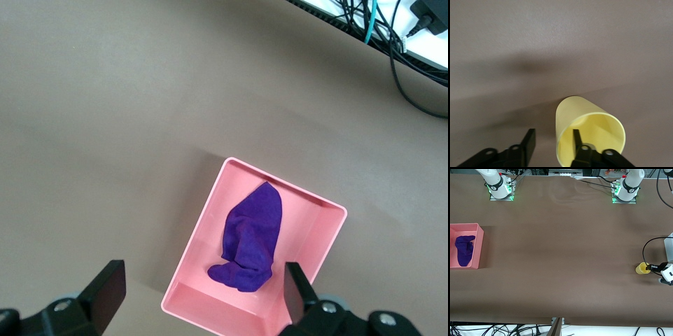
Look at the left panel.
Ignoring left-right and up-down, how far ahead of the fingers along the approach axis is the cloth located at (252, 238) (inches)? No need to be exact. Spell it out. fifteen inches
What's the sideways correction so the jaws line up with the cloth located at (252, 238) (inches)? No need to be exact. Spell it out. right: three inches
